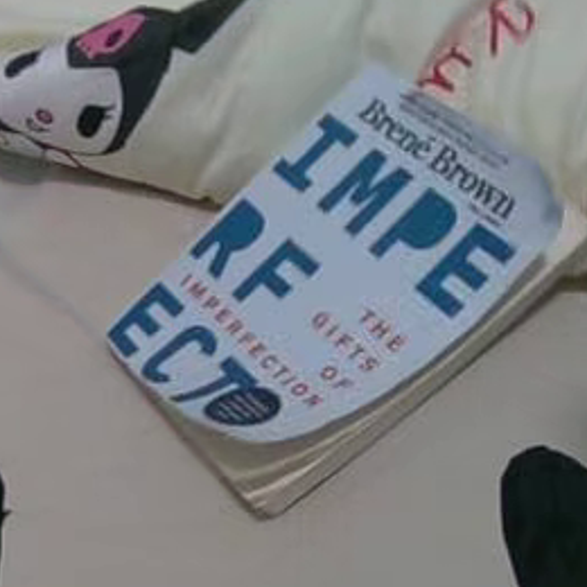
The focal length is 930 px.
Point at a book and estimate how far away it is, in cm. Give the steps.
Position in the image: (400, 235)
Endpoints: (190, 444), (498, 136)
Size in pixels = sqrt((498 - 190)**2 + (444 - 136)**2) = 436 px
True size ~ 19.6 cm
Distance = focal length * true size / size in pixels = 930 * 19.6 / 436 = 41.8 cm
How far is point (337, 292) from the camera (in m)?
0.43
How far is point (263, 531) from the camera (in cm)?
40.4
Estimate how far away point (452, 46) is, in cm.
45.2
